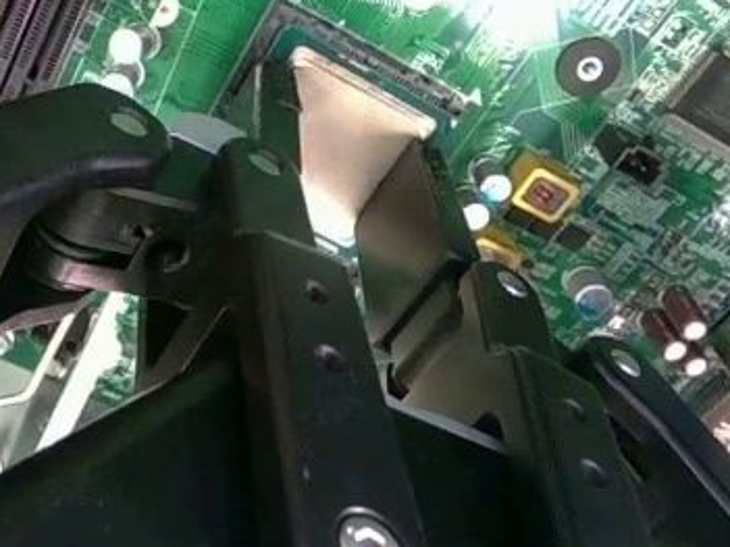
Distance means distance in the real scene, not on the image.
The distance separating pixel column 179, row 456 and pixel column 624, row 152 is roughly 11.8cm.
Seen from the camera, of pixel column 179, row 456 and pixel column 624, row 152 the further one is pixel column 624, row 152.
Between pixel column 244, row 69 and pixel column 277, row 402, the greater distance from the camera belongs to pixel column 244, row 69.
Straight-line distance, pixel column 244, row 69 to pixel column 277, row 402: 9.4cm.
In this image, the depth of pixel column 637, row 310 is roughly 19.5cm.
